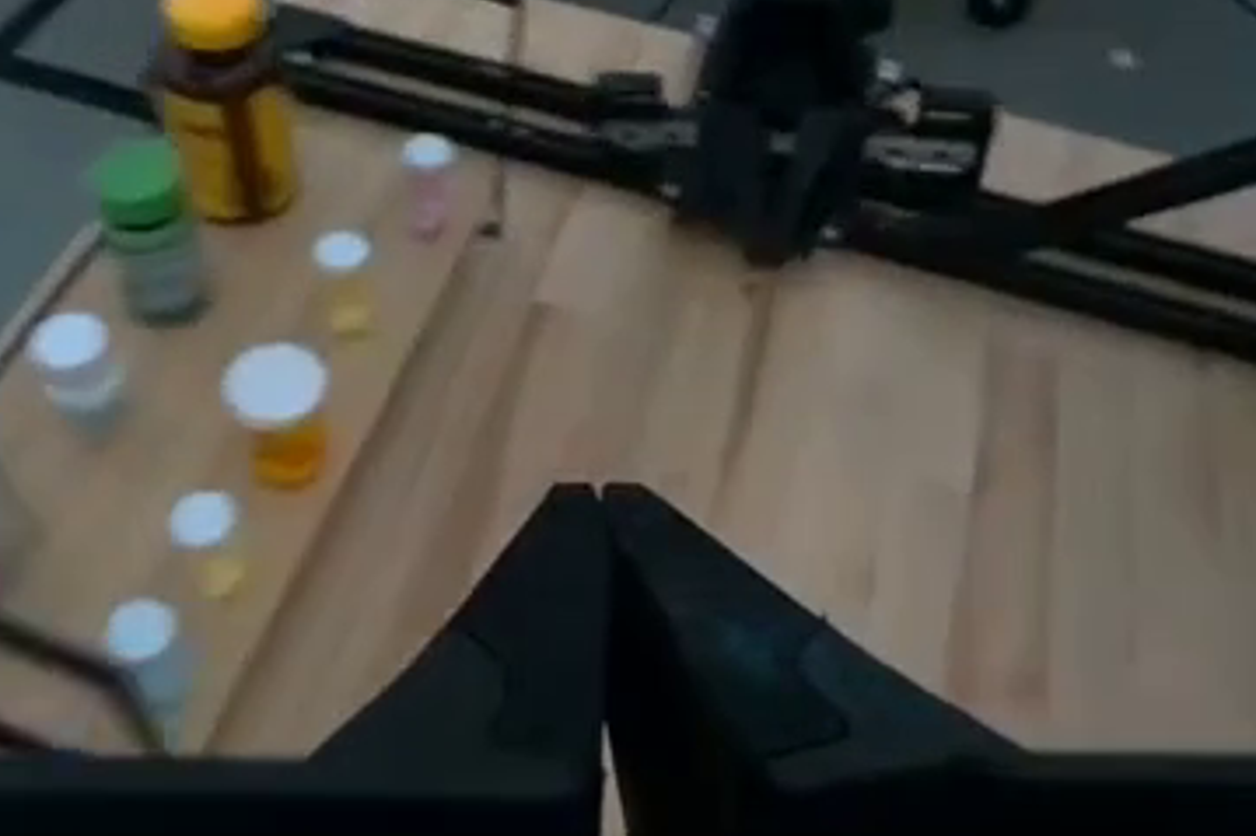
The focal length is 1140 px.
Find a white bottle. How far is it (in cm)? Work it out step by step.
Position in the image: (68, 348)
Edge pixels: (53, 315), (108, 424)
Size in the image = √((108 - 53)² + (424 - 315)²) = 122 px
Actual size ≈ 6.2 cm
Depth = focal length · actual size / size in the image = 1140 · 6.2 / 122 = 57.9 cm
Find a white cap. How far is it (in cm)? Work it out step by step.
Position in the image: (278, 379)
Edge pixels: (225, 386), (323, 386)
Size in the image = 323 - 225 = 98 px
Actual size ≈ 4.6 cm
Depth = focal length · actual size / size in the image = 1140 · 4.6 / 98 = 53.5 cm
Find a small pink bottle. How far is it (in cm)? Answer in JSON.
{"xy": [425, 152], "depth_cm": 64.1}
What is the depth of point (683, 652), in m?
0.07
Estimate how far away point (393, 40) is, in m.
0.84
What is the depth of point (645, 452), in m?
0.65
